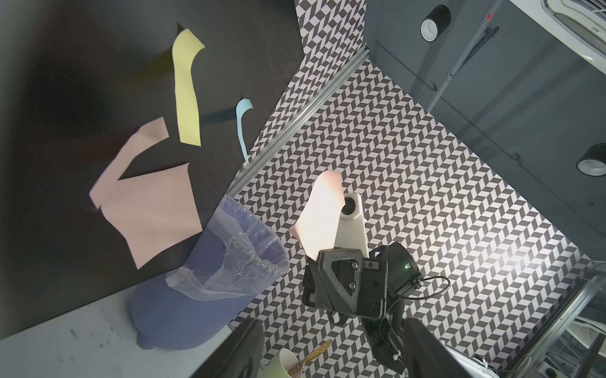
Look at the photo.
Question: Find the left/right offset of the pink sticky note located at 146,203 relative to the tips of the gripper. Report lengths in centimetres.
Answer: Left by 15.4 cm

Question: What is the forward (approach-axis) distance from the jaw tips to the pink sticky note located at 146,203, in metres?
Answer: Roughly 0.106 m

